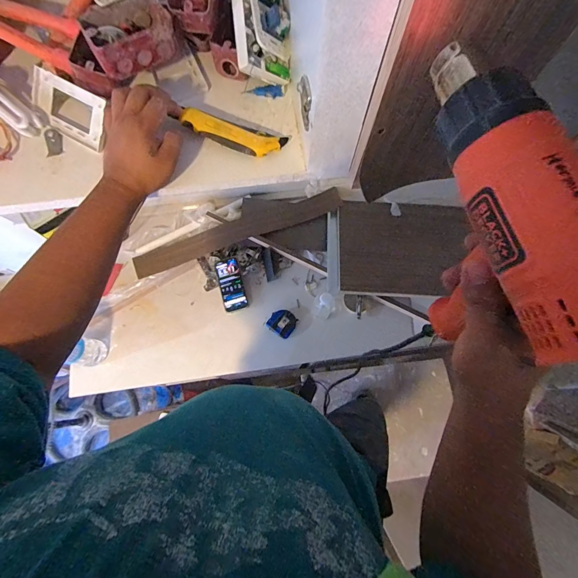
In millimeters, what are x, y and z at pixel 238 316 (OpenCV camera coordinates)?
(-155, 84, 1031)

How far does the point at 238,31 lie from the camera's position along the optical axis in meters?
0.43

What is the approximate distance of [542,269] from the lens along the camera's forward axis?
0.591ft

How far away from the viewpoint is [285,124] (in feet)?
1.61

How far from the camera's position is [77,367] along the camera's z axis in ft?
3.03

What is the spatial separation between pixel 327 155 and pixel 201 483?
390 mm

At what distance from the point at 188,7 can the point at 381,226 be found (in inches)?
31.35

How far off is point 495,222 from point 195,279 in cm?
94.6

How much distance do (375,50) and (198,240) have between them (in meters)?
0.84

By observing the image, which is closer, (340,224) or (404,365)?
(340,224)

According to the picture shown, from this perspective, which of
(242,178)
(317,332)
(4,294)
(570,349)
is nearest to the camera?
(570,349)

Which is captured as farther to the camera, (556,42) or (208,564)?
(556,42)

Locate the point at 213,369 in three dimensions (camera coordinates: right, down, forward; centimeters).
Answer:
(-22.7, 24.3, 100.6)

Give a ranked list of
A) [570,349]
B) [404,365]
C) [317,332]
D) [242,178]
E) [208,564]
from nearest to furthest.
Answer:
[570,349]
[208,564]
[242,178]
[317,332]
[404,365]

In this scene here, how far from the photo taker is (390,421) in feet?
4.39

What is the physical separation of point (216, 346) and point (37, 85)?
2.397 feet

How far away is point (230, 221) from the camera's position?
106.9 centimetres

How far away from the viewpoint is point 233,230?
1.06 metres

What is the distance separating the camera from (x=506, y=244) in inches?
7.67

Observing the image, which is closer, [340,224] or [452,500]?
[452,500]

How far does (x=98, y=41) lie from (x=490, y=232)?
1.586 feet

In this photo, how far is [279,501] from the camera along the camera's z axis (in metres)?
0.25

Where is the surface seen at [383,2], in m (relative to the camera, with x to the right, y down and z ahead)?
(0.076, -0.231, 0.269)
